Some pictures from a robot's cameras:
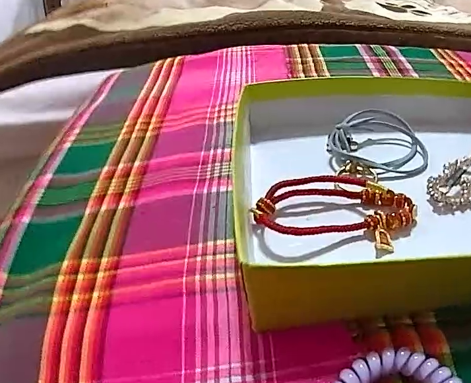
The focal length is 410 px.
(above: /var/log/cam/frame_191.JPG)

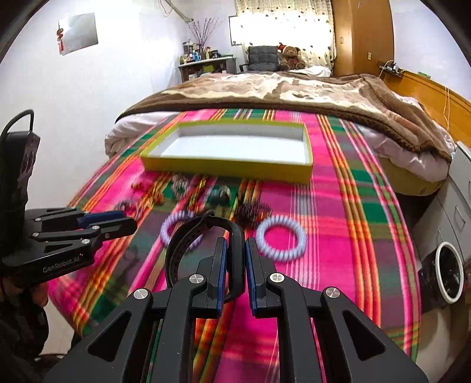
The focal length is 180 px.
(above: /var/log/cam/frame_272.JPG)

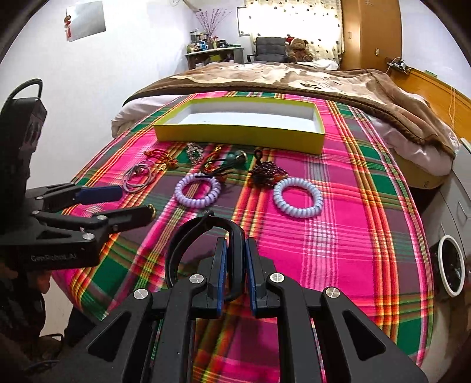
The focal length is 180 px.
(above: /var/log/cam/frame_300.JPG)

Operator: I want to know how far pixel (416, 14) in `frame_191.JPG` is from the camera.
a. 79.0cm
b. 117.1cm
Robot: a. 79.0cm
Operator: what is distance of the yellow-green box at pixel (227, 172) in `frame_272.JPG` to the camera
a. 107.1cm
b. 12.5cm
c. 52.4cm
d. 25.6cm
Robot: d. 25.6cm
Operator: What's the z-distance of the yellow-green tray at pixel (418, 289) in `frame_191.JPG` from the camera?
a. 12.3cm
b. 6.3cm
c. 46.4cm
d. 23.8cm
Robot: a. 12.3cm
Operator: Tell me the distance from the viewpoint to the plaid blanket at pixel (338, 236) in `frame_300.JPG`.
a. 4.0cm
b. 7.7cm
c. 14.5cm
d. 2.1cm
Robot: c. 14.5cm
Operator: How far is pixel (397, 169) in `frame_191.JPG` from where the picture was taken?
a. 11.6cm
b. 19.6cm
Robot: b. 19.6cm
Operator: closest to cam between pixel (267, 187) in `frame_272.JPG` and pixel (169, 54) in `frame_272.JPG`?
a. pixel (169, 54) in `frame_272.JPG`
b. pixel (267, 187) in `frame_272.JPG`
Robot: b. pixel (267, 187) in `frame_272.JPG`
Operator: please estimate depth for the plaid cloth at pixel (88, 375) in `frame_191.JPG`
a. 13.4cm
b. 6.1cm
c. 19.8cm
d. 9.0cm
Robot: a. 13.4cm
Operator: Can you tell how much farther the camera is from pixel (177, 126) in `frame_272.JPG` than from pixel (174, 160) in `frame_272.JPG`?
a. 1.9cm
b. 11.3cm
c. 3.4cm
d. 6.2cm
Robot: b. 11.3cm
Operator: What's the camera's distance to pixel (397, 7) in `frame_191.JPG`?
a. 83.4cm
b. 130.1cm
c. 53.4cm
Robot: a. 83.4cm
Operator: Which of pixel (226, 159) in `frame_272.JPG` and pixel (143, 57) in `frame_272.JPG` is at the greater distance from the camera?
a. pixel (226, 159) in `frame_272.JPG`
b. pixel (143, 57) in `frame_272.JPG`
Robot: b. pixel (143, 57) in `frame_272.JPG`
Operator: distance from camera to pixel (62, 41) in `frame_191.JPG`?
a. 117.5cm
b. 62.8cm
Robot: b. 62.8cm
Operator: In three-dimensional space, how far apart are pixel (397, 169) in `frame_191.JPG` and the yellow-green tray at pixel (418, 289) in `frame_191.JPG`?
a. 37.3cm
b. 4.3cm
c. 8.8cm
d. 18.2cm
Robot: c. 8.8cm
